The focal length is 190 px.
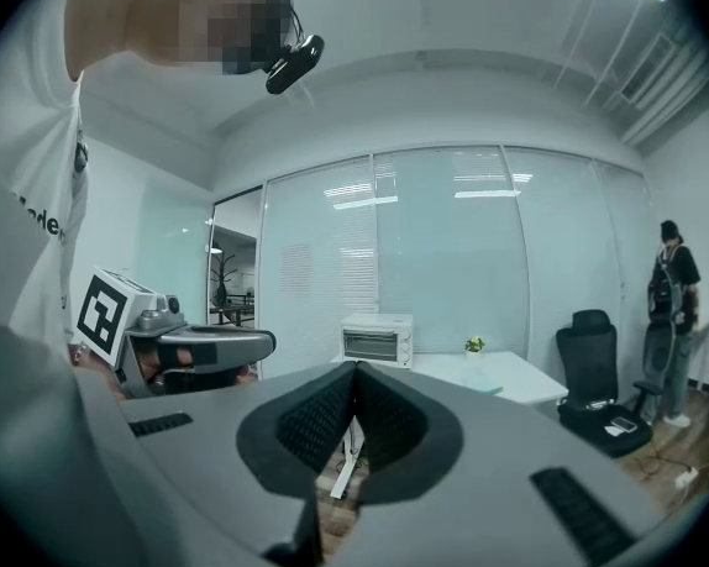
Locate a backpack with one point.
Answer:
[671, 287]

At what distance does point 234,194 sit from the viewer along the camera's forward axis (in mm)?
1747

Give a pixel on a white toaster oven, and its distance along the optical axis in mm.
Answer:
(376, 339), 997 mm

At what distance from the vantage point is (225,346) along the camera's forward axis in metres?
0.141

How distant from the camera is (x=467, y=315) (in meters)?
1.122

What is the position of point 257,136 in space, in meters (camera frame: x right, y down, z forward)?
(-1.167, -1.748, 1.720)

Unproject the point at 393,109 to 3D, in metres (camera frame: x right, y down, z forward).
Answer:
(0.354, -1.574, 1.287)

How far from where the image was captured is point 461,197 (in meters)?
1.144

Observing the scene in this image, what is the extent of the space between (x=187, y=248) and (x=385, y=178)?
216.6 centimetres

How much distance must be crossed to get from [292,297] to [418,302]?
3.193 ft

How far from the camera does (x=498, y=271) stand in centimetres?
106.7

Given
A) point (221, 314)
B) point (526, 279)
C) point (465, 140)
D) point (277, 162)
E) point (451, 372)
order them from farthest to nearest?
point (221, 314), point (277, 162), point (465, 140), point (526, 279), point (451, 372)

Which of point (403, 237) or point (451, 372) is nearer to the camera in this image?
point (451, 372)

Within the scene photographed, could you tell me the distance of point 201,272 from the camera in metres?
1.812

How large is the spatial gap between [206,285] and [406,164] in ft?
7.960

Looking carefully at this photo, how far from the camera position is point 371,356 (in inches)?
39.82

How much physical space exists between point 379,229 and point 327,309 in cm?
70.6

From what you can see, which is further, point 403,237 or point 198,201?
point 198,201

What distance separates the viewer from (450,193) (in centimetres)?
116.6

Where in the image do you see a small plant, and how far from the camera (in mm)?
[476,344], 960 mm
